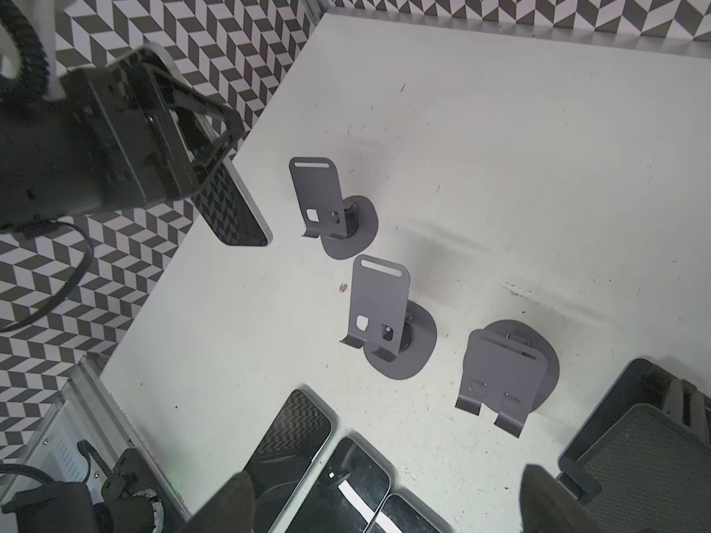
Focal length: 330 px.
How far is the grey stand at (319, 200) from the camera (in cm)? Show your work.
Physical span ≈ 12.6 cm
Edge pixels: (289, 170), (366, 248)
Span in pixels = √((366 − 289)² + (248 − 170)²) = 110 px
Depth = focal length × physical span / span in pixels = 330 × 12.6 / 110 = 37.8 cm
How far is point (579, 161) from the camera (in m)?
0.353
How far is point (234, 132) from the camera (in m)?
0.264
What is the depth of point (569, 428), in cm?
29.1
